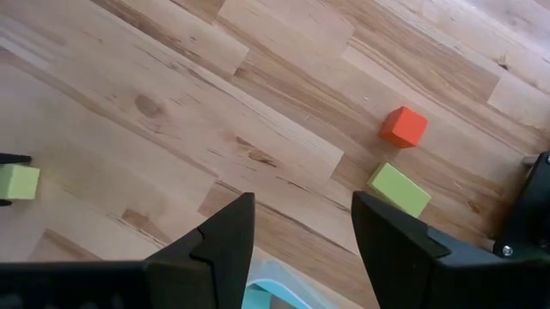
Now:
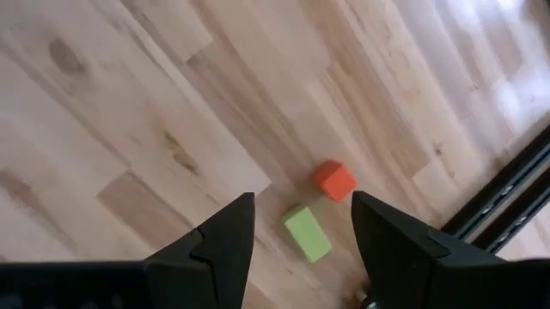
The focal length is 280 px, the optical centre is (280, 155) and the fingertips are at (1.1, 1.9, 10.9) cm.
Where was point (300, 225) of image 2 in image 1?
[387, 183]
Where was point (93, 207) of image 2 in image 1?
[198, 220]
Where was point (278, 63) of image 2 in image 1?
[309, 47]
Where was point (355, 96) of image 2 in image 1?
[390, 47]
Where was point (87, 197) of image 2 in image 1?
[191, 213]
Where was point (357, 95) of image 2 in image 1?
[391, 45]
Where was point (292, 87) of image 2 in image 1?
[329, 62]
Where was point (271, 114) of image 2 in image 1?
[320, 91]
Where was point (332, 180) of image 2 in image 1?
[400, 124]
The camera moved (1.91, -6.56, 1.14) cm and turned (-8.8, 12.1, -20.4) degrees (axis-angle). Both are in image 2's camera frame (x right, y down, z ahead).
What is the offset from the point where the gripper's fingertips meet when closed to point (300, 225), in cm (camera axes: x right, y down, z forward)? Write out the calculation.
Match in image 1: (387, 183)
Lens distortion: small
Without the rotation = (387, 183) rotated by (8.8, -12.1, 20.4) degrees = (316, 164)
Shift in y = 164 - 225 = -61 px
Pixels from centre = 164 - 155 = 9 px
Depth = (focal length * move down - pixels from centre * move ahead) / shift = (280 * (-6.56) - 9 * 1.14) / (-61) = (-1836.8 - 10.26) / (-61) = -1847.06 / (-61) = 30.3 cm
Right of the camera = (x - centre x) * depth / focal length = (300 - 280) * 30.3 / 280 = 2.2 cm
Down from the camera = (y - centre y) * depth / focal length = (225 - 155) * 30.3 / 280 = 7.6 cm
From the fingertips = (right, down, depth) - fingertips = (2.2, 7.6, 30.3) - (1.1, 1.9, 10.9) = (1.1, 5.7, 19.4) cm
Between the fingers? no
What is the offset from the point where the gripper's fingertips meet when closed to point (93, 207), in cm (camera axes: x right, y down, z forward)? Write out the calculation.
Match in image 1: (198, 220)
Lens distortion: small
Without the rotation = (198, 220) rotated by (8.8, -12.1, 20.4) degrees = (120, 135)
Shift in y = 135 - 207 = -72 px
Pixels from centre = 135 - 155 = -20 px
Depth = (focal length * move down - pixels from centre * move ahead) / shift = (280 * (-6.56) - (-20) * 1.14) / (-72) = (-1836.8 - (-22.8)) / (-72) = -1814 / (-72) = 25.2 cm
Right of the camera ~ -17.1 cm
Down from the camera ~ 4.8 cm
From the fingertips = (right, down, depth) - fingertips = (-17.1, 4.8, 25.2) - (1.1, 1.9, 10.9) = (-18.2, 2.9, 14.3) cm
Between the fingers? no
